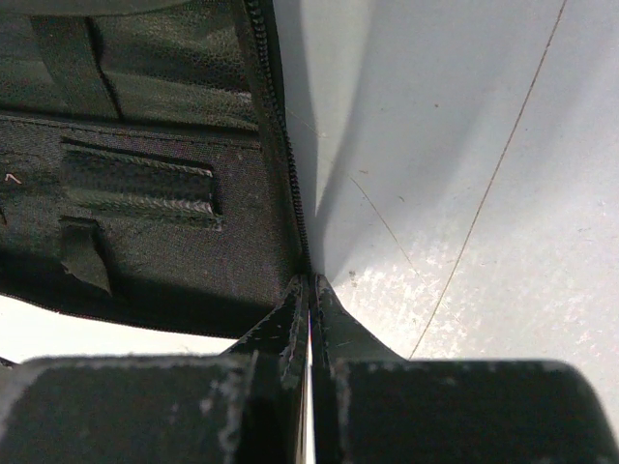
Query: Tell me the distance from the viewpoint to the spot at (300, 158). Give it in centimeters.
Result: 12.1 centimeters
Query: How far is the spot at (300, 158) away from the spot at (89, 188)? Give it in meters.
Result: 0.072 meters
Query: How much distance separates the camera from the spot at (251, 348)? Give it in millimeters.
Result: 82 millimeters
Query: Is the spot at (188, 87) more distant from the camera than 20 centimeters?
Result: No
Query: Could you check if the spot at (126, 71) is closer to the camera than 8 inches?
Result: Yes
